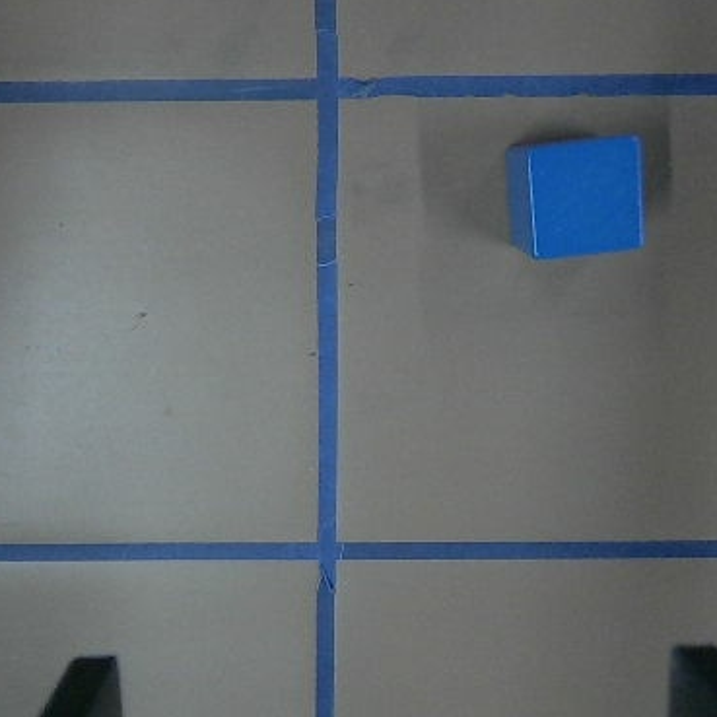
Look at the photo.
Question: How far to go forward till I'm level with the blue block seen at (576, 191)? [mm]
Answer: 241 mm

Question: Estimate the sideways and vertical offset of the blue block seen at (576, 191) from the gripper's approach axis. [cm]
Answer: 9.5 cm to the right, then 10.1 cm up

